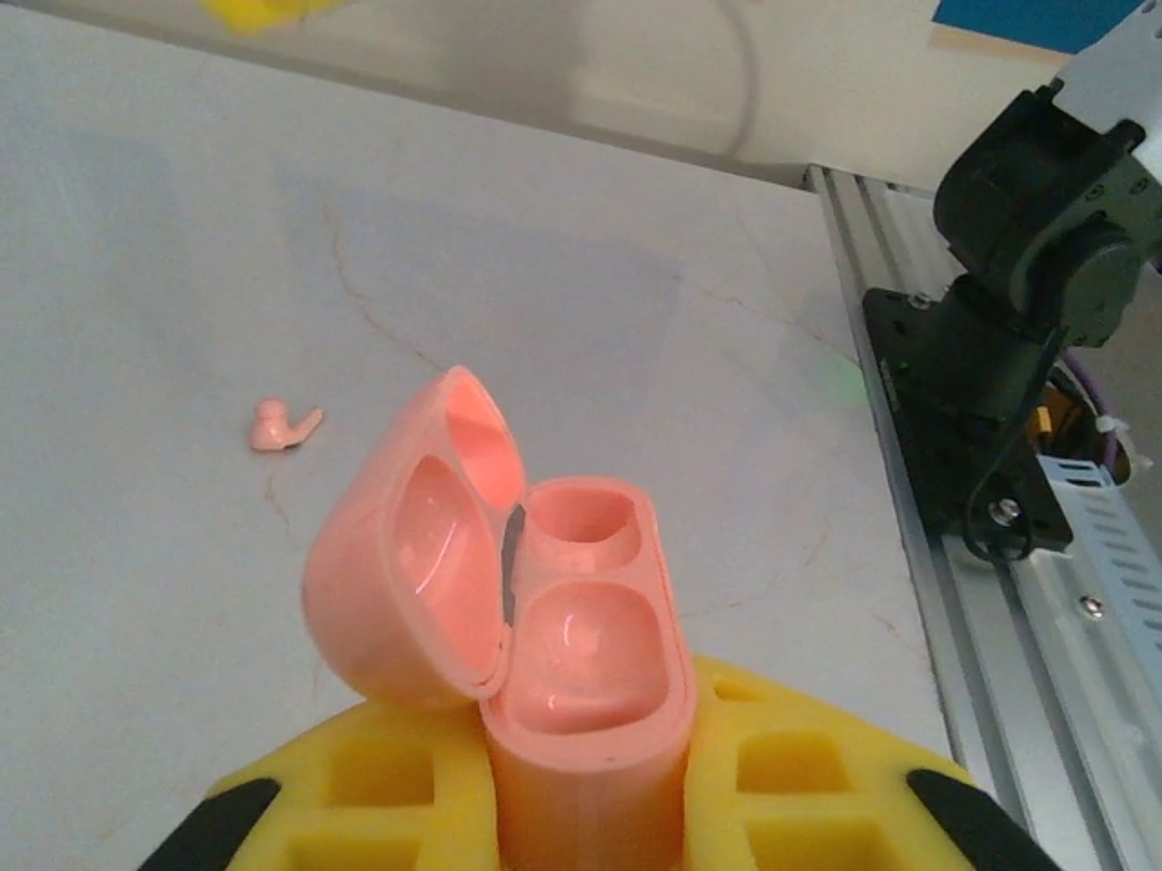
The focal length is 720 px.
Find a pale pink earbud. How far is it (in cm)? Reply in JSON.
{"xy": [273, 434], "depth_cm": 28.5}
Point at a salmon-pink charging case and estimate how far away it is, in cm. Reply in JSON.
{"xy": [583, 688], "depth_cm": 7.2}
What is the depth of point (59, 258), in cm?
35.6
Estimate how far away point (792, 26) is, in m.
0.564
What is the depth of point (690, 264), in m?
0.463
